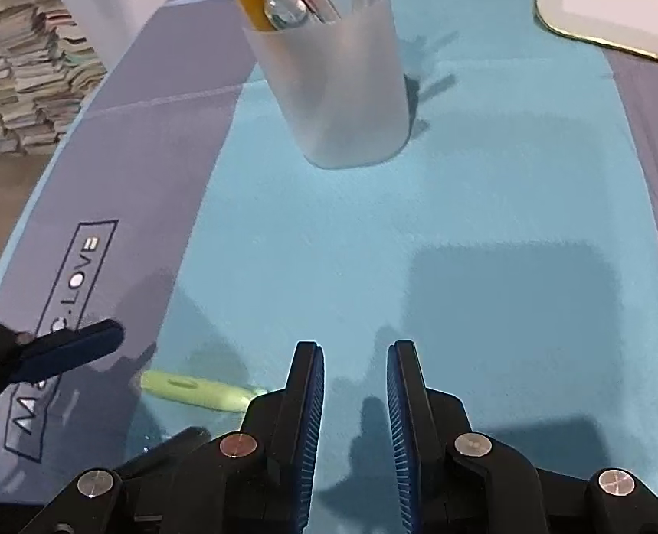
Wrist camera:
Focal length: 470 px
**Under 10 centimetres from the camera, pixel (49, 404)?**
No

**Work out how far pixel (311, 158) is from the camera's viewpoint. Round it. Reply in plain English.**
Close to 26 centimetres.

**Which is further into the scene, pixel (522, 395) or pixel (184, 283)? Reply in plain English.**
I think pixel (184, 283).

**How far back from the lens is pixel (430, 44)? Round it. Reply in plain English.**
Depth: 29 centimetres.

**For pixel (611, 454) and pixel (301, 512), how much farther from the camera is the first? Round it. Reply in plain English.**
I'd say 8 centimetres.

